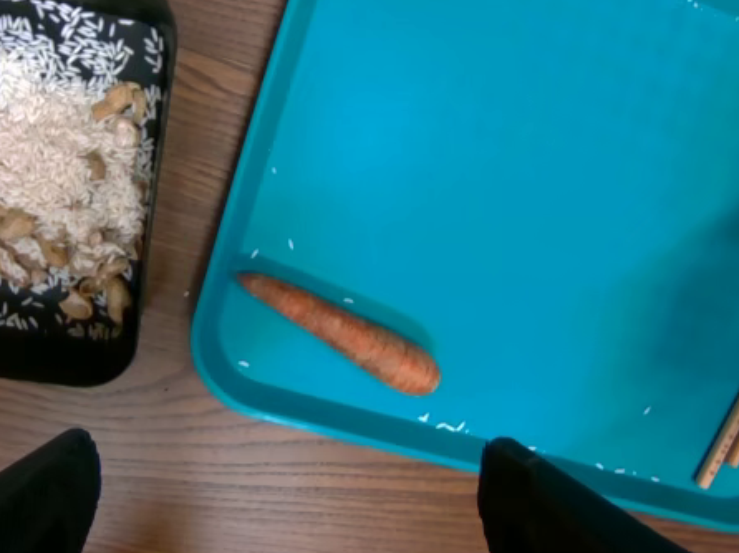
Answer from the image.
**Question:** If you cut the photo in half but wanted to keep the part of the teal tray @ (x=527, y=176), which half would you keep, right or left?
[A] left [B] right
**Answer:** [B] right

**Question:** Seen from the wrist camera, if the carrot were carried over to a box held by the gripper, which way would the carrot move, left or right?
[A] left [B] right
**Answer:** [A] left

